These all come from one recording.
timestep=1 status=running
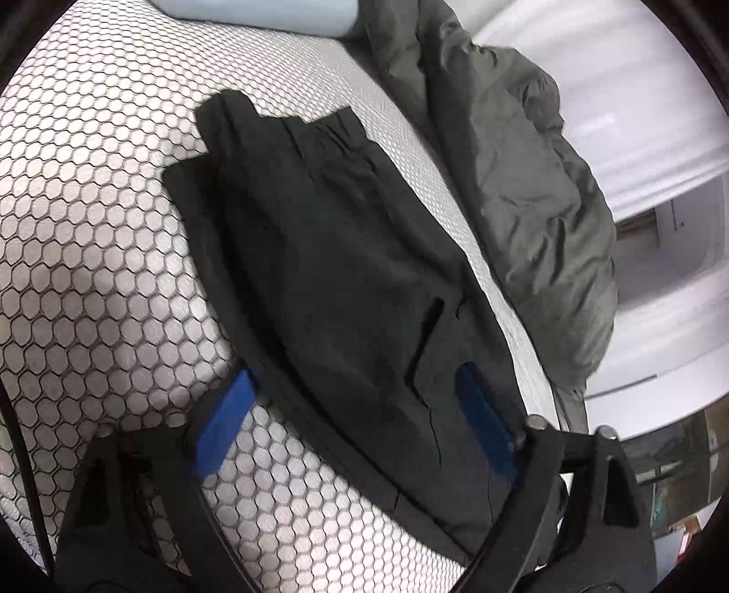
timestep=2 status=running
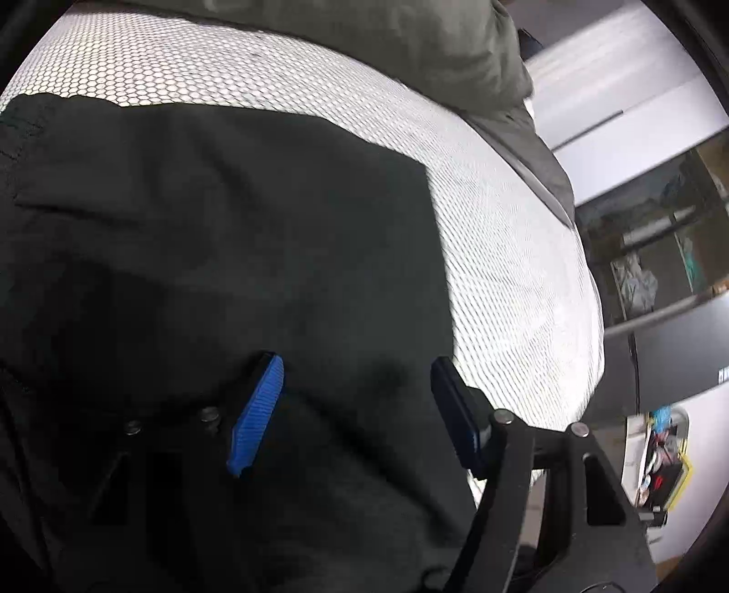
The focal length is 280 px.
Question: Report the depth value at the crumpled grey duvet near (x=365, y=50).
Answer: The depth is 266 mm.

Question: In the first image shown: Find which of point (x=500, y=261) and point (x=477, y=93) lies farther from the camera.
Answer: Point (x=500, y=261) is further.

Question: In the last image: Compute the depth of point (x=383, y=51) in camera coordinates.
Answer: Around 268 mm.

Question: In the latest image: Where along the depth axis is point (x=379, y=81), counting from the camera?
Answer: Close to 311 mm.

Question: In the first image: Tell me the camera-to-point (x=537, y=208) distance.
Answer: Close to 543 mm.

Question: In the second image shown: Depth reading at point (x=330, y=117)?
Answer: Its depth is about 234 mm.

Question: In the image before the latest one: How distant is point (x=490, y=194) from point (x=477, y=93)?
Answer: Close to 205 mm.

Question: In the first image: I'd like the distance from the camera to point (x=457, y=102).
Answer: 415 mm.

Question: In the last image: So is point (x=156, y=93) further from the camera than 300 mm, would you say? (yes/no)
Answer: no

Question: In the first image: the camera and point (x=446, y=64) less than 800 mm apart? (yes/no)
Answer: yes

